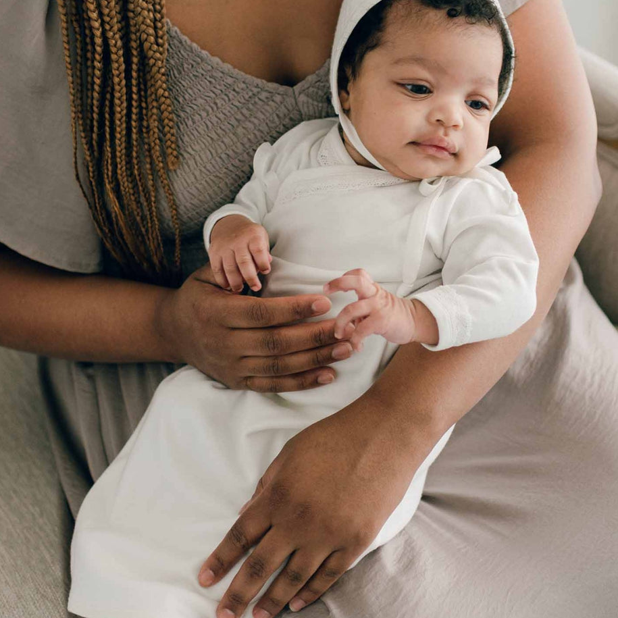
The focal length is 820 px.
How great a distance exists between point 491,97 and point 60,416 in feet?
2.37

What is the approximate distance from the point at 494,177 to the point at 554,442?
1.02ft

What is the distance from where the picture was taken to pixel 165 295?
0.99 metres

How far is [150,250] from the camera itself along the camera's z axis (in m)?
1.05

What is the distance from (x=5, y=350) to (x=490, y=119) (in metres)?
0.85

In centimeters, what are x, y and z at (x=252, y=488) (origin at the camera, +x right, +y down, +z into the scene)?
(-6, 18, 84)

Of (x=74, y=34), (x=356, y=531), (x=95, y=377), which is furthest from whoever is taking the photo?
(x=95, y=377)

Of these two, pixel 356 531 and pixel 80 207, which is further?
pixel 80 207

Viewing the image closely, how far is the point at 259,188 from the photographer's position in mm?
966

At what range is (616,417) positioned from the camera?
3.07 feet

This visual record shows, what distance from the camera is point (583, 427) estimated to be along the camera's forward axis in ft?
3.07

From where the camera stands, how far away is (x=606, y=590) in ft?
2.66

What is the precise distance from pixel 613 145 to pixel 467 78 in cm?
48

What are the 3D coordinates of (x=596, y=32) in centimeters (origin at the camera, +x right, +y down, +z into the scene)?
(69, -67, 196)

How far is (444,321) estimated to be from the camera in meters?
0.73

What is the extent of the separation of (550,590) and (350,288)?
1.22 feet

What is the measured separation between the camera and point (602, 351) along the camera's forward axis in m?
1.01

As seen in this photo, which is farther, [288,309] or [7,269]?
[7,269]

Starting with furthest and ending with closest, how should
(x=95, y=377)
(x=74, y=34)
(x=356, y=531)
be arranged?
1. (x=95, y=377)
2. (x=74, y=34)
3. (x=356, y=531)

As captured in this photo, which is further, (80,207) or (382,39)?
(80,207)

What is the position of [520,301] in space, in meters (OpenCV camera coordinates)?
(0.20, -0.01, 0.76)

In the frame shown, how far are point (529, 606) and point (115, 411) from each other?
22.1 inches

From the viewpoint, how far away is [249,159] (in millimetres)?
1016
